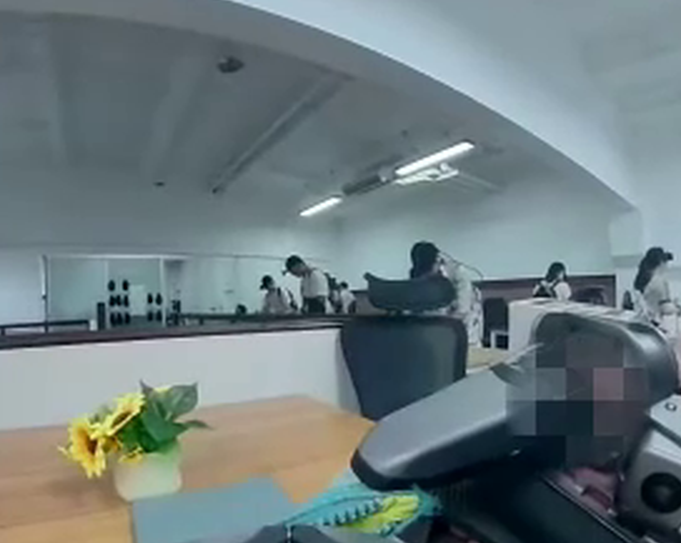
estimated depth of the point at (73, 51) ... 2.53 metres.
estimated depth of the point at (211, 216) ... 5.22 metres.
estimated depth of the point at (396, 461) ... 0.11 metres.
